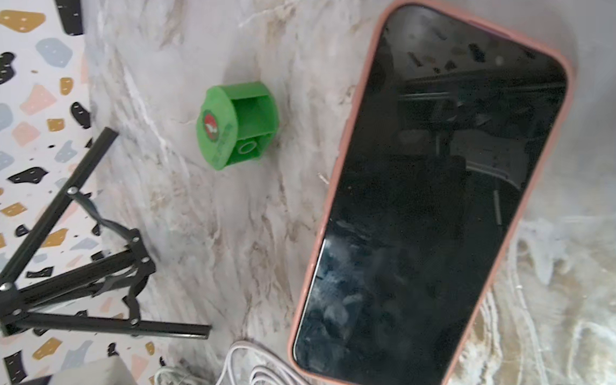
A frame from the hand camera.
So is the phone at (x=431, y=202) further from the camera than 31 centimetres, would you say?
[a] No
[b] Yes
[a] No
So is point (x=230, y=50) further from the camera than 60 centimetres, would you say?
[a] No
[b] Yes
[a] No
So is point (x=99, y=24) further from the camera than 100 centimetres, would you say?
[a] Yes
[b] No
[b] No
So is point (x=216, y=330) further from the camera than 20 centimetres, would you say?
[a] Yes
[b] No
[a] Yes
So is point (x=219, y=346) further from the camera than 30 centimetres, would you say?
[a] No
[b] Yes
[b] Yes
